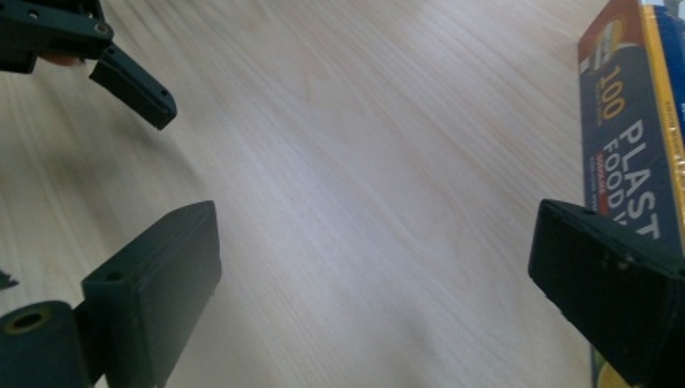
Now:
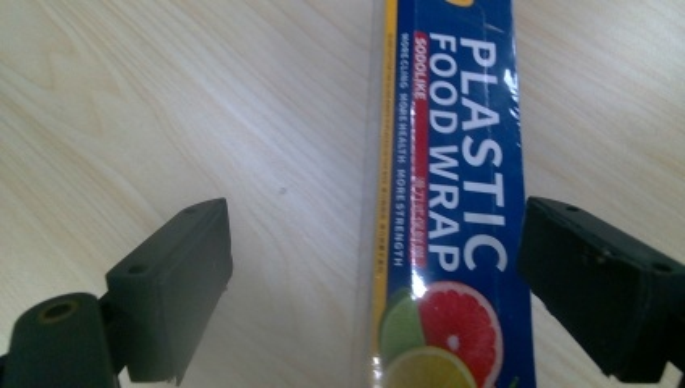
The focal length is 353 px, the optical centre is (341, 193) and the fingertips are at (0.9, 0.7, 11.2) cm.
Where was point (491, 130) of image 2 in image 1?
out of view
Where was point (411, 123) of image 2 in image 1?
out of view
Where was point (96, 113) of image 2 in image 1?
[343, 126]
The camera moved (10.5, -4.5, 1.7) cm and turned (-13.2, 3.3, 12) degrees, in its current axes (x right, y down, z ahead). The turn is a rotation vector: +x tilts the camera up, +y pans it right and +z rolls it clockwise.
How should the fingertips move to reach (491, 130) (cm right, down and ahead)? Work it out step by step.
Same point in image 1: out of view, so can't triangulate
Estimated depth ≈ 11.9 cm
Right of the camera = (x − centre x) × depth ÷ focal length = (491 − 341) × 11.9 ÷ 353 = 5.1 cm
Down from the camera = (y − centre y) × depth ÷ focal length = (130 − 193) × 11.9 ÷ 353 = -2.1 cm
Offset = (right, down, depth) − fingertips = (5.1, -2.1, 11.9) − (0.9, 0.7, 11.2) = (4.2, -2.8, 0.7) cm
Between the fingers? no
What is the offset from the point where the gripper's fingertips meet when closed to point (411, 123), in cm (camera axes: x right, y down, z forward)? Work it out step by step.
Same point in image 1: out of view, so can't triangulate
Estimated depth ≈ 11.9 cm
Right of the camera = (x − centre x) × depth ÷ focal length = (411 − 341) × 11.9 ÷ 353 = 2.4 cm
Down from the camera = (y − centre y) × depth ÷ focal length = (123 − 193) × 11.9 ÷ 353 = -2.4 cm
Offset = (right, down, depth) − fingertips = (2.4, -2.4, 11.9) − (0.9, 0.7, 11.2) = (1.5, -3.1, 0.7) cm
Between the fingers? no
